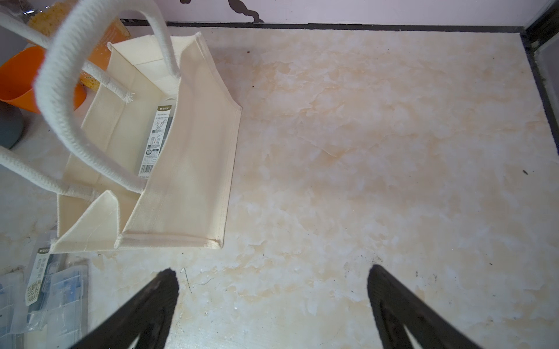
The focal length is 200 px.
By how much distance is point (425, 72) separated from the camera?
37.1cm

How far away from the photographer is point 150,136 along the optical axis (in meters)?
0.284

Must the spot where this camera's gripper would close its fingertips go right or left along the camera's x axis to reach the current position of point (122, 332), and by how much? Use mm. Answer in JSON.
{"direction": "left", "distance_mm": 49}

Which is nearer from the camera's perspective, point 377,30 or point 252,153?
point 252,153

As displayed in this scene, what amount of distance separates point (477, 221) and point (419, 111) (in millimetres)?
182

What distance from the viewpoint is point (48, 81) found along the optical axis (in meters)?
0.088

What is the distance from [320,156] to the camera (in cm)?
33.7

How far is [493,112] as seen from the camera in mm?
334

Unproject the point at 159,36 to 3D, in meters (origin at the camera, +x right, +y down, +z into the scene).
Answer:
(-0.088, -0.097, 0.152)

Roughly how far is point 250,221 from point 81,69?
0.255 metres

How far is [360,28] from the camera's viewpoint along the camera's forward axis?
0.427 metres

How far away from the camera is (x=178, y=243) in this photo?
22.8 cm

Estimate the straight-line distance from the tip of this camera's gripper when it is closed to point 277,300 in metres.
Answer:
0.215

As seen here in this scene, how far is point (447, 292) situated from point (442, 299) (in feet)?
0.034

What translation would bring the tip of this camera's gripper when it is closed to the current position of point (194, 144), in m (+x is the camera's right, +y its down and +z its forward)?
(-0.097, -0.079, 0.147)

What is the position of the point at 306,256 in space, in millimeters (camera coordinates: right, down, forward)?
(48, 120, 289)

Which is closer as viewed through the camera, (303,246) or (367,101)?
(303,246)

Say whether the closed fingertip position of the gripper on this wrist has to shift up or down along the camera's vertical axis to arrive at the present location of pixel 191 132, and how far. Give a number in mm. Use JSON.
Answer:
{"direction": "up", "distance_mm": 92}

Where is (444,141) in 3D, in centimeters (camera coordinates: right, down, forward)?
(28.4, -4.3, 32.5)

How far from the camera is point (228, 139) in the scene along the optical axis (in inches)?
13.35

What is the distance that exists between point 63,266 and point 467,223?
0.624m

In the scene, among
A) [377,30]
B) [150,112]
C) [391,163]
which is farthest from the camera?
[377,30]

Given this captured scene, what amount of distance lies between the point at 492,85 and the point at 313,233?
40.8 centimetres

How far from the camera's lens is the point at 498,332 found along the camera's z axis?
242 millimetres

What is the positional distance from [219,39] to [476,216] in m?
0.570

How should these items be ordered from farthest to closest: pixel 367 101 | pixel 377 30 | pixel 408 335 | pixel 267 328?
pixel 377 30 → pixel 367 101 → pixel 267 328 → pixel 408 335
